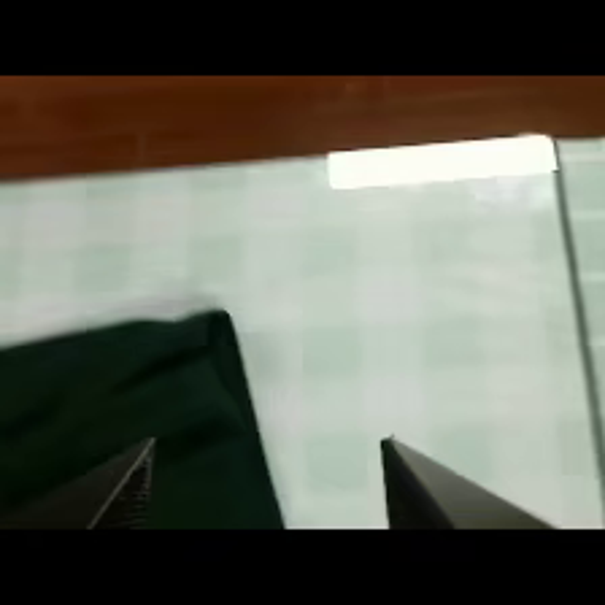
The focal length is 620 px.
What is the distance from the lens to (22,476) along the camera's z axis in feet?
1.305

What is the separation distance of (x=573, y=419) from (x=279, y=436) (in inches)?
7.39

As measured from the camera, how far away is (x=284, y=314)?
0.421m

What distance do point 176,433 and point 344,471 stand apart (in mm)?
110

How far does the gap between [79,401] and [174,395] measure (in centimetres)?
6.3

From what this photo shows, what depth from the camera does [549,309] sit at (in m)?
0.415

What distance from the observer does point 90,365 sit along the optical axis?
0.417 meters

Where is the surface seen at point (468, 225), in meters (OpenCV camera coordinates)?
(0.144, -0.078, 0.434)

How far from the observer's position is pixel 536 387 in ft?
1.318

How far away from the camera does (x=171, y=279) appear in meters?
0.432

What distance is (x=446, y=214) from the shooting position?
437 mm

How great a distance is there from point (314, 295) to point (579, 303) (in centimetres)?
17.7

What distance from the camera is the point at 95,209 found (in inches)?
17.74

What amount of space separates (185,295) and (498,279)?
8.45 inches

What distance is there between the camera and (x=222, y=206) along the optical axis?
0.447 meters

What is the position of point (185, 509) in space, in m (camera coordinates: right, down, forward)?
(-0.049, 0.108, 0.387)

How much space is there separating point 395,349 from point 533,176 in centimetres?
16.4

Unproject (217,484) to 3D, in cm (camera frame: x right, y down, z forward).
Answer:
(-2.9, 9.4, 39.0)
